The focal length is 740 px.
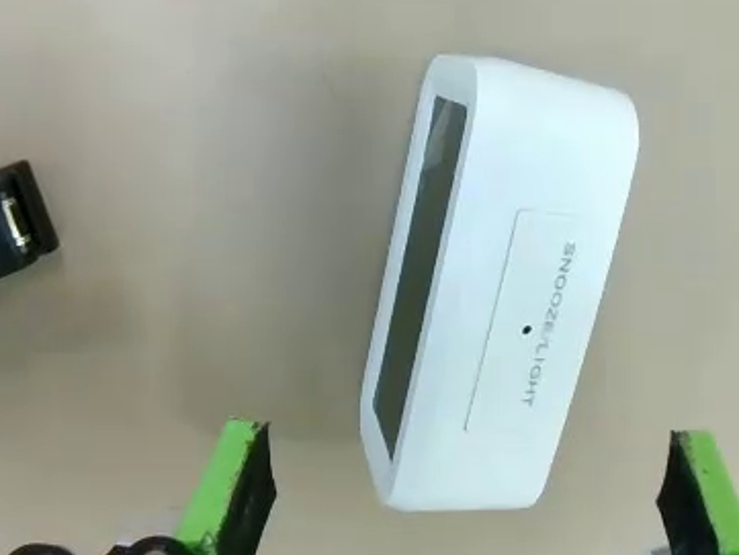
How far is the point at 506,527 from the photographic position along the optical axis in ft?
1.01

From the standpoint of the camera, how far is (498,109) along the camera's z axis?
0.18 metres

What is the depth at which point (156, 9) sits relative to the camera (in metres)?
0.22

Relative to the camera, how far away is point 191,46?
0.754ft

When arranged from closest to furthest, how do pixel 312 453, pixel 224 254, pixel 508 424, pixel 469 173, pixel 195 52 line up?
pixel 469 173, pixel 508 424, pixel 195 52, pixel 224 254, pixel 312 453

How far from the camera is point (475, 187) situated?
18.4cm

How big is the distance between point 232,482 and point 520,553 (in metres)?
0.23

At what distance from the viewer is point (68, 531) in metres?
0.28

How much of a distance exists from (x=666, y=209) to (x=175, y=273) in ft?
0.60

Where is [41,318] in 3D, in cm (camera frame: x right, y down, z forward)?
(-12.0, 1.7, 25.4)

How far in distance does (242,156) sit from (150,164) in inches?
1.25

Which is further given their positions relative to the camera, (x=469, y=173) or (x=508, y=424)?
(x=508, y=424)

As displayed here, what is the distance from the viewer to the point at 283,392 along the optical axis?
273 millimetres

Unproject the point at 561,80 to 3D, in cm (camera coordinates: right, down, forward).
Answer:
(5.1, -5.2, 18.6)

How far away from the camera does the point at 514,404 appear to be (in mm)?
205

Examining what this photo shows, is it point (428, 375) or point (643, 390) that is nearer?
point (428, 375)

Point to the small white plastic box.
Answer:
[502,283]

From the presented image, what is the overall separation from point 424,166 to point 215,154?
7.2cm
